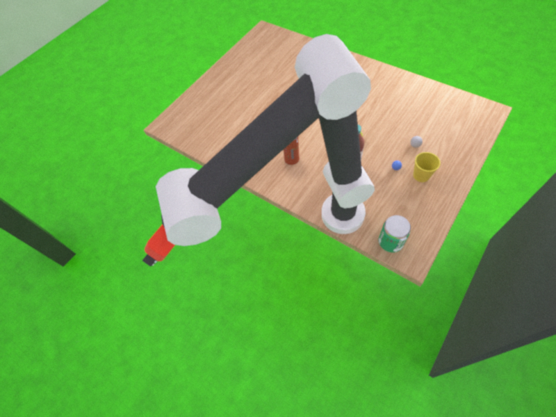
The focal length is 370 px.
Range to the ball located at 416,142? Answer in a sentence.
The ball located at 416,142 sits about 123.0 cm away.

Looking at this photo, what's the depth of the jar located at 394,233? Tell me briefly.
About 99.3 cm.

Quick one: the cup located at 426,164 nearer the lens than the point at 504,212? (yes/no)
Yes

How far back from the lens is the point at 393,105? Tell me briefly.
About 136.6 cm.

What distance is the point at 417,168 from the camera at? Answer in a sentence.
The depth is 114.0 cm.

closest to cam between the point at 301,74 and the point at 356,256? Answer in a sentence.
I'd say the point at 301,74.

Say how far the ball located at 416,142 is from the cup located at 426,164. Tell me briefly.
Approximately 9.1 cm.

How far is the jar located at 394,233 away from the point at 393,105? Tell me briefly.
Best guess: 59.7 cm.

